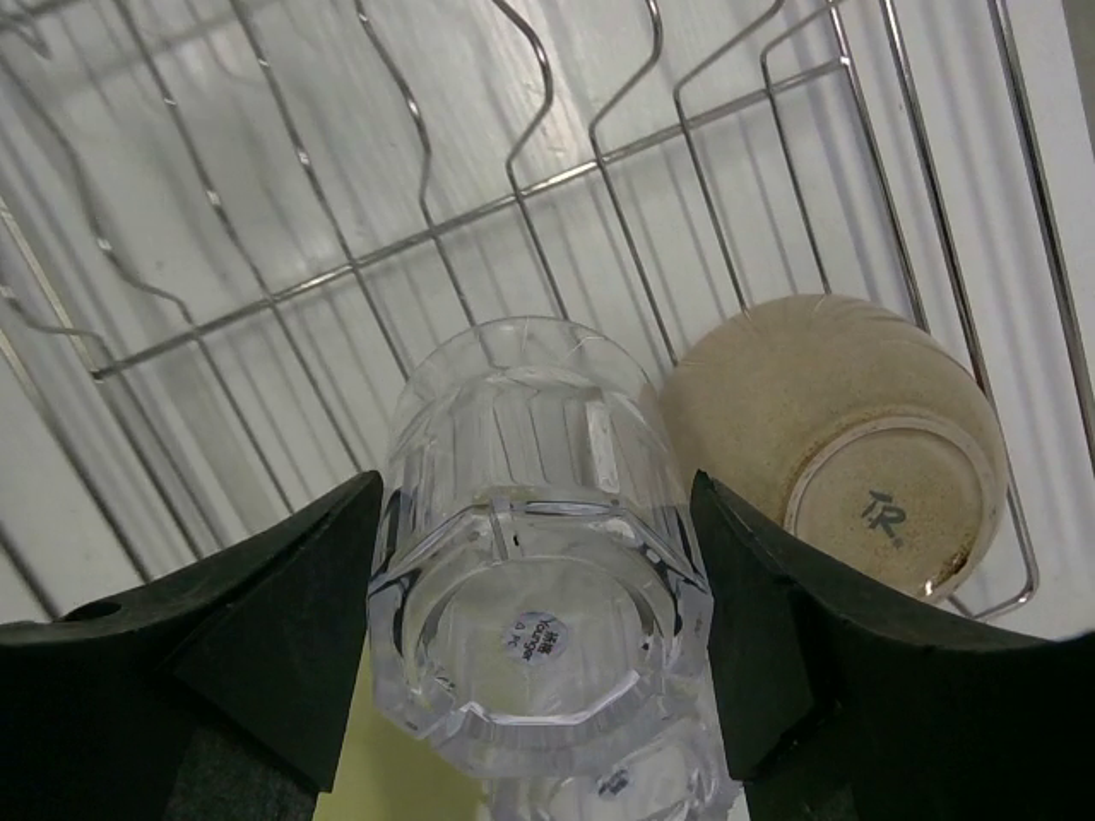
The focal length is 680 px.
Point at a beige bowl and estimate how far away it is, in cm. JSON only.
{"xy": [818, 406], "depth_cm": 19.0}
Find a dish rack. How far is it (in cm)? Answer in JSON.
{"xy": [267, 197], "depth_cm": 24.7}
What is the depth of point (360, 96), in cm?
24.0
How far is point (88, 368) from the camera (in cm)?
26.0
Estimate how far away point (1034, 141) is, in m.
0.251
